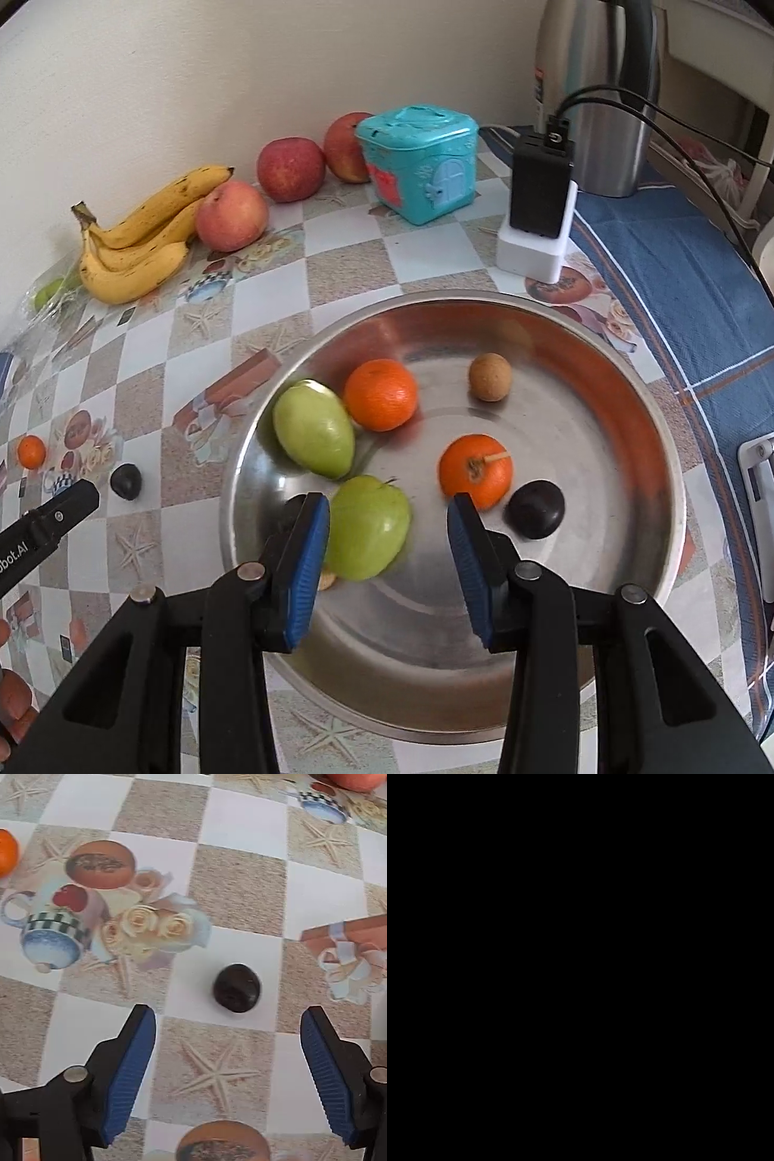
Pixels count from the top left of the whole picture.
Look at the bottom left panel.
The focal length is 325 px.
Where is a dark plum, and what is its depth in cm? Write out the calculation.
Location: (236, 987)
Edge pixels: (226, 1009), (248, 966)
Size in pixels = sqrt((248 - 226)^2 + (1009 - 966)^2) = 48 px
Real size: about 2.7 cm
Distance = focal length * real size / size in pixels = 325 * 2.7 / 48 = 18.3 cm
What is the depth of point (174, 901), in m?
0.212
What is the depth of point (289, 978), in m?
0.200
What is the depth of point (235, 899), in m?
0.218
